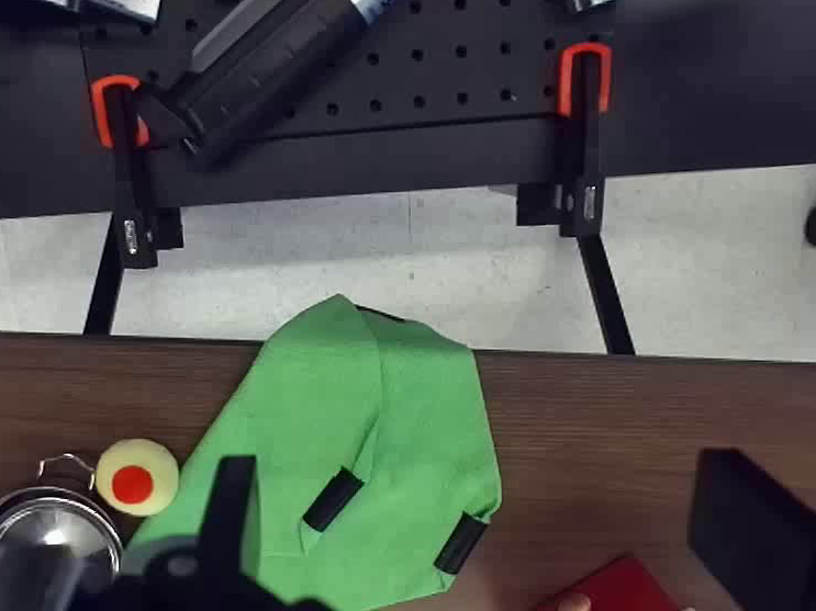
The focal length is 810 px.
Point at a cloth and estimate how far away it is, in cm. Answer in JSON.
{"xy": [301, 393], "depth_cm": 56.1}
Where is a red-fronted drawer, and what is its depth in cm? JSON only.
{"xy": [619, 593], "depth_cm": 56.6}
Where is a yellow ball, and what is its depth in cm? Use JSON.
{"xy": [136, 478], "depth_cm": 55.9}
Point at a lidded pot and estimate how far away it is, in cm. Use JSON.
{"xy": [51, 524], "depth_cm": 56.6}
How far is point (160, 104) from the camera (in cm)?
48.9
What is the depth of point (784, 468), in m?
0.583
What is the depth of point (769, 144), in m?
0.527
